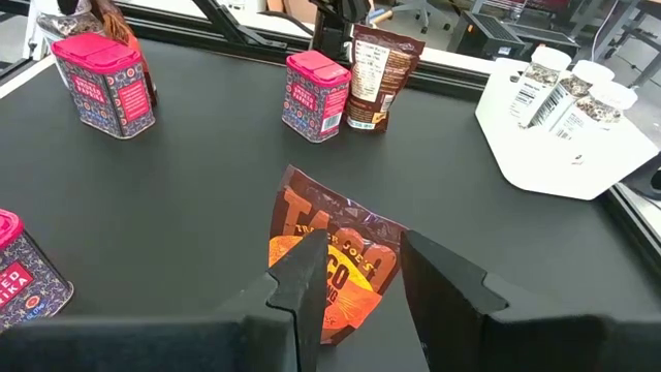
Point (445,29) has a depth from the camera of 338.9 centimeters.
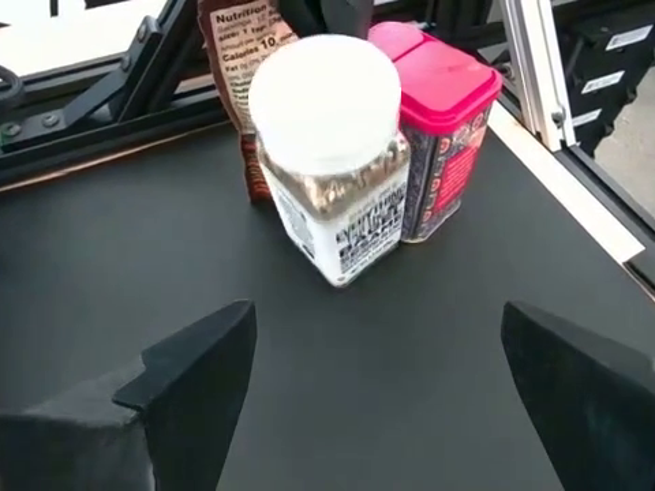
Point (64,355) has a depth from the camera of 20.3 centimeters.
